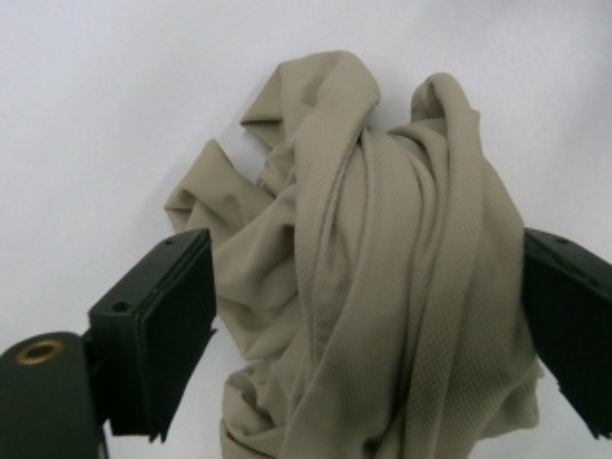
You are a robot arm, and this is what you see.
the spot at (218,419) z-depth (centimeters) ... 21.2
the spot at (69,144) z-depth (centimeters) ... 25.0
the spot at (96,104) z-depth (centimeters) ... 25.5
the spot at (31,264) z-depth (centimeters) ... 23.5
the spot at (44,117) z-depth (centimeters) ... 25.5
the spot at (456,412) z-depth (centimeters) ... 9.5
